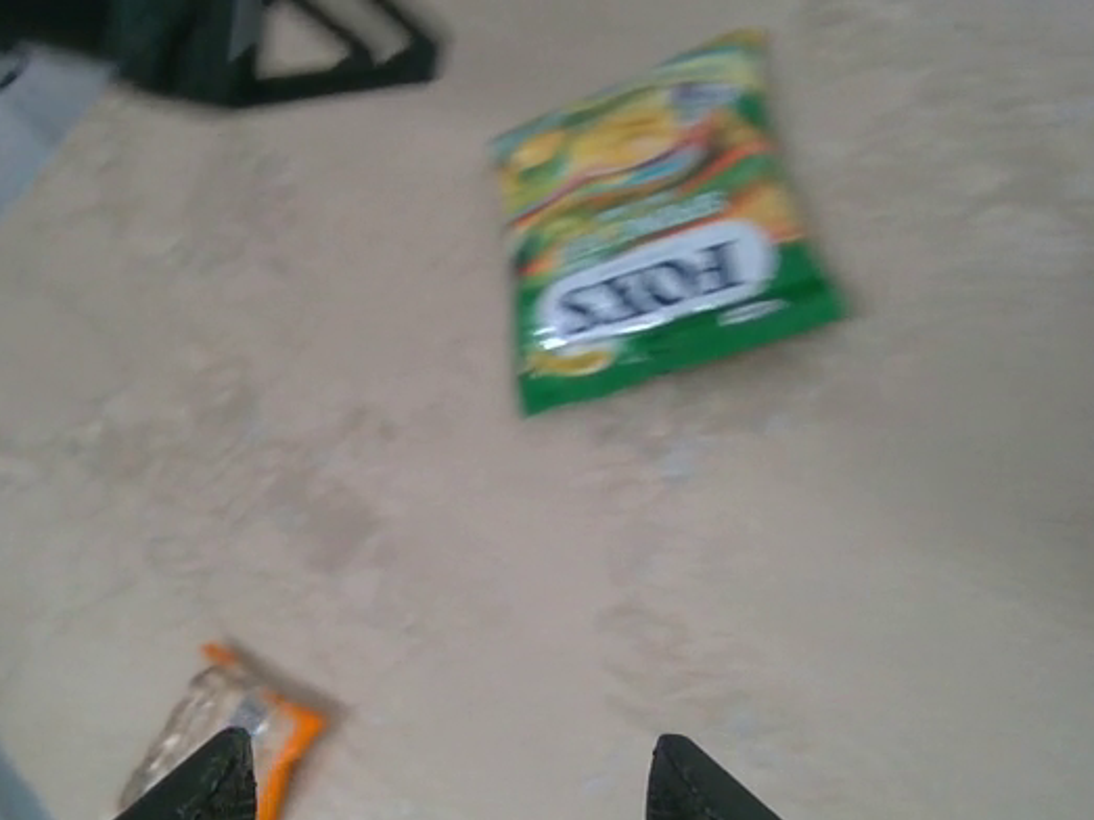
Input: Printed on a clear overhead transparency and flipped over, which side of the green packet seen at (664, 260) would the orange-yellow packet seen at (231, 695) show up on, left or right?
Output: right
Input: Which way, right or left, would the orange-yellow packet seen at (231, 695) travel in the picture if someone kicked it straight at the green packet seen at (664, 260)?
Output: right
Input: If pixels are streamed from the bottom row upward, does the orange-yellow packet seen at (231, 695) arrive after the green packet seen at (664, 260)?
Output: no
